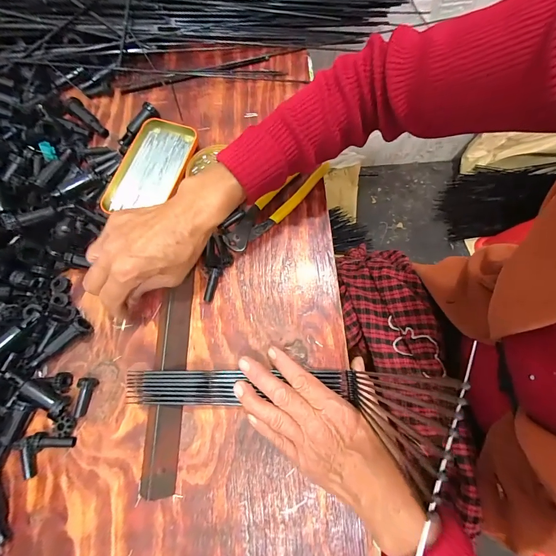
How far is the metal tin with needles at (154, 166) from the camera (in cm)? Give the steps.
Endpoints: (162, 119), (109, 214)
True span ≈ 13.8 cm
Apparent span = √((162 − 109)² + (214 − 119)²) = 109 px
Focal length ≈ 310 px
Distance = focal length × true span / apparent span = 310 × 13.8 / 109 = 39.2 cm
